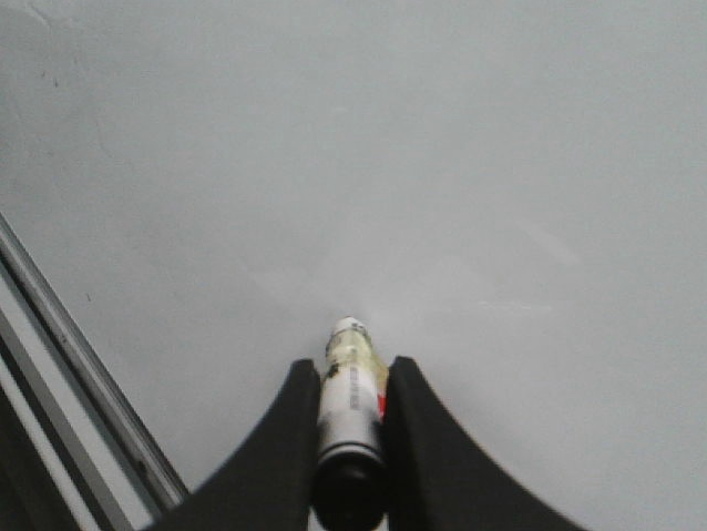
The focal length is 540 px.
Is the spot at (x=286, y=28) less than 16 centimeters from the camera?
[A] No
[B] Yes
[A] No
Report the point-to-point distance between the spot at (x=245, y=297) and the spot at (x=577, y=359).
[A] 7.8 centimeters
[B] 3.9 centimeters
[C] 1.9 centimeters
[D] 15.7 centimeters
[D] 15.7 centimeters
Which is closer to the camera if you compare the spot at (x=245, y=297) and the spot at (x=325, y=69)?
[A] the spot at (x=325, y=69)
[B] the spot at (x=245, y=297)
[A] the spot at (x=325, y=69)
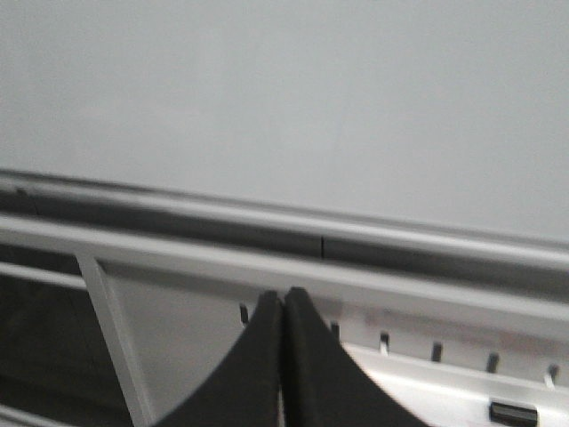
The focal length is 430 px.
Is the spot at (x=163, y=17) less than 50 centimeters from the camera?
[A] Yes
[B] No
[A] Yes
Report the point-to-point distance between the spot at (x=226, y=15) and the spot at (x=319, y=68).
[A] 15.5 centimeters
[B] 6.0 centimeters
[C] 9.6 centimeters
[B] 6.0 centimeters
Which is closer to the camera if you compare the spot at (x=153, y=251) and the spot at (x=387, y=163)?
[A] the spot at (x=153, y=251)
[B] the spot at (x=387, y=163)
[B] the spot at (x=387, y=163)
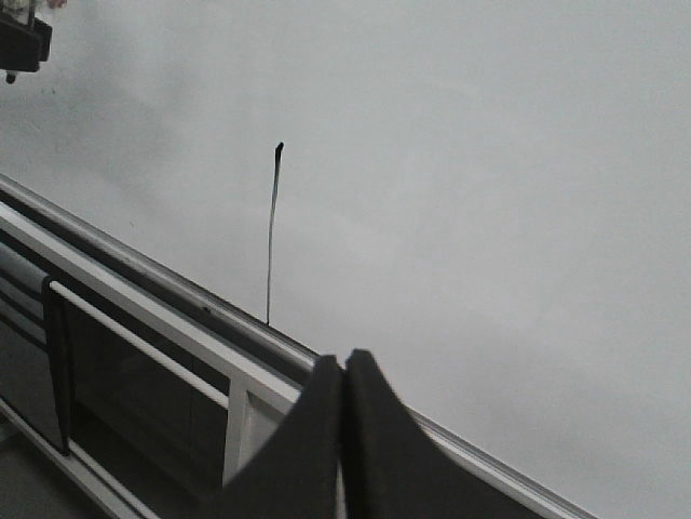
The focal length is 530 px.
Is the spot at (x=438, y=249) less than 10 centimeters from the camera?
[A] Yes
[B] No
[B] No
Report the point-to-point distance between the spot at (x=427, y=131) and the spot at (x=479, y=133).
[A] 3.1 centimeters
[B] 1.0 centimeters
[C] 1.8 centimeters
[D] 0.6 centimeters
[A] 3.1 centimeters
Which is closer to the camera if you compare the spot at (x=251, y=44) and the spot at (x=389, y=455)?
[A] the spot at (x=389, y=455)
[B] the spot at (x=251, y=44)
[A] the spot at (x=389, y=455)
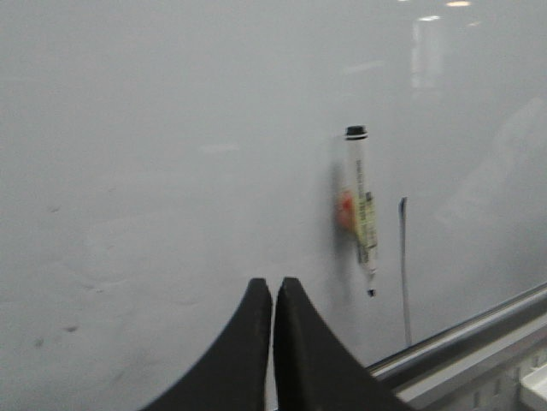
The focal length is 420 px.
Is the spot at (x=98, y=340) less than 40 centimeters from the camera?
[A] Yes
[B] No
[A] Yes
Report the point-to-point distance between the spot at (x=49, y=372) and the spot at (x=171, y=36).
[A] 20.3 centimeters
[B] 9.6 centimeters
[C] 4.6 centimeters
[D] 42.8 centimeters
[A] 20.3 centimeters
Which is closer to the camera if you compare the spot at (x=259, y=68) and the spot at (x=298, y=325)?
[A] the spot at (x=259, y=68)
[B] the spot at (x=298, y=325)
[B] the spot at (x=298, y=325)
